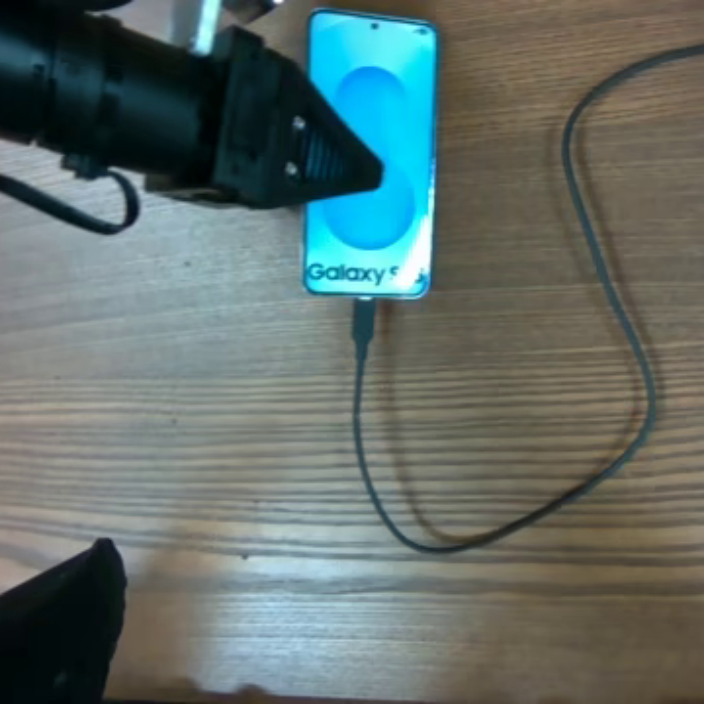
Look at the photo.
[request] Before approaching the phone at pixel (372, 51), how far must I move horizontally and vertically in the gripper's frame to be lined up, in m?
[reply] 0.032 meters left, 0.076 meters up
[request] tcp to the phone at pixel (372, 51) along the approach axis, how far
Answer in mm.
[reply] 297 millimeters
